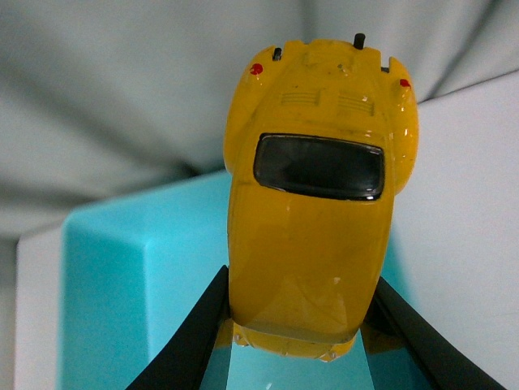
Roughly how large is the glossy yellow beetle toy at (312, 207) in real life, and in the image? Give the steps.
Physical size ≈ 8.1 cm
Opposite edges: (293, 355), (334, 40)
Size in pixels = √((334 - 293)² + (355 - 40)²) = 318 px
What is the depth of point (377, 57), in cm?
7.9
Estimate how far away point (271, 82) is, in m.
0.078
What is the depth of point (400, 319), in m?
0.070
